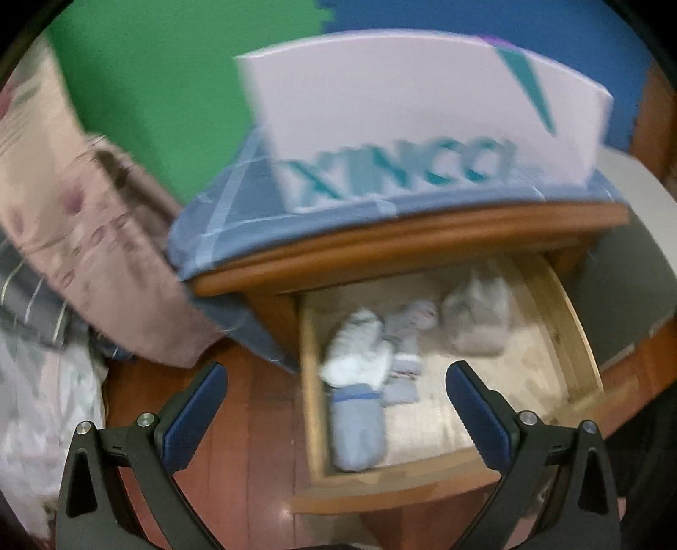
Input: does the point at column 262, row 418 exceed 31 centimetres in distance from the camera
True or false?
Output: true
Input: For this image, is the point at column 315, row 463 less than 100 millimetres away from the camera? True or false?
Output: false
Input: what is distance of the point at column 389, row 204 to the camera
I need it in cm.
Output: about 16.0 centimetres
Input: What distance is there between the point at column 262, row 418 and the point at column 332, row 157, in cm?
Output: about 59.2 centimetres
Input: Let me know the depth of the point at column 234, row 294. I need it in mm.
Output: about 235 millimetres
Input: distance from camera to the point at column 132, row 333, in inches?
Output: about 18.2 inches
